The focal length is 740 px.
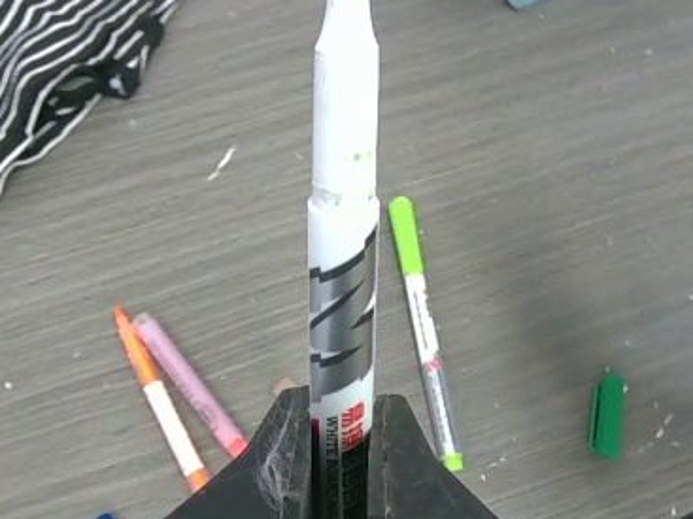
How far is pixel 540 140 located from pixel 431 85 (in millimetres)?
69

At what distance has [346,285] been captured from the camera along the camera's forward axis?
0.103 meters

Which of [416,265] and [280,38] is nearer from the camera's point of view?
[416,265]

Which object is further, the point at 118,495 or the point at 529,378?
the point at 529,378

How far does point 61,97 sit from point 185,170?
0.248ft

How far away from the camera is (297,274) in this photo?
38.7 cm

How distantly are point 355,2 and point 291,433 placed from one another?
6.4cm

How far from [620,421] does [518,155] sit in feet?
0.501

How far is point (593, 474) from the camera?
35.7 centimetres

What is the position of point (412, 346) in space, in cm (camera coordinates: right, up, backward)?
(3.4, -4.5, -37.6)

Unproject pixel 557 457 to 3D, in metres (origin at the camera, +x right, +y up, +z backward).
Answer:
(0.104, -0.098, -0.359)

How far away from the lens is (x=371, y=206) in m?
0.099

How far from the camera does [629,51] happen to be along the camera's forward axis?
0.440m

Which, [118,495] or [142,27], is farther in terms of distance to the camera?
[142,27]

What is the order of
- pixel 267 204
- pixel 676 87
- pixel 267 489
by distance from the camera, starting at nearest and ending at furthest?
pixel 267 489, pixel 267 204, pixel 676 87

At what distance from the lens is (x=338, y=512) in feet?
0.387

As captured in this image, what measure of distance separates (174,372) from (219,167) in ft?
0.382

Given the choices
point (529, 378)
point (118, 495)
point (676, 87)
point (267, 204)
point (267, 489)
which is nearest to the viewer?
point (267, 489)

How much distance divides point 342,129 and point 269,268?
29.8cm

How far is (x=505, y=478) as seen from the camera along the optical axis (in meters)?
0.355

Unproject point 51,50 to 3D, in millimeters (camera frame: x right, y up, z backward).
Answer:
(-158, 112, -404)

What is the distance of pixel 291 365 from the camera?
370mm

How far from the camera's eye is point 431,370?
1.189ft
